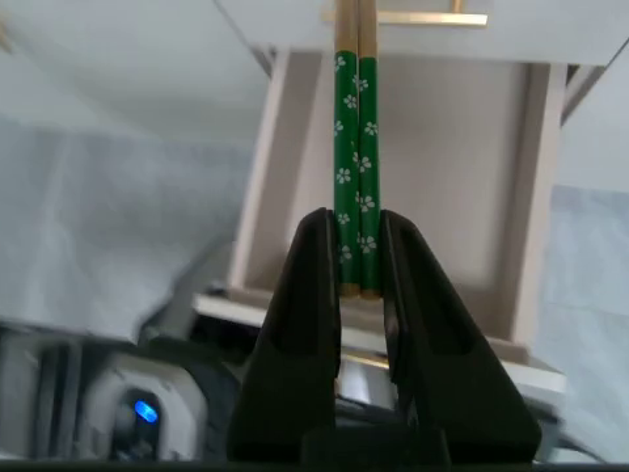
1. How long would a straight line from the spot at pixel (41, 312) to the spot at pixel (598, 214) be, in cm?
Somewhere around 149.6 centimetres.
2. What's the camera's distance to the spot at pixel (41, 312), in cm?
Roughly 128.0 centimetres.
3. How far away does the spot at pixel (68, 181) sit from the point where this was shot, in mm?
About 1245 millimetres from the camera.
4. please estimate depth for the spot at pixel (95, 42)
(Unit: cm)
I'd say 56.8 centimetres.
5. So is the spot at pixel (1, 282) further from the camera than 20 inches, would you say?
Yep
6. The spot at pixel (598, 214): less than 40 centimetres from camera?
Nope
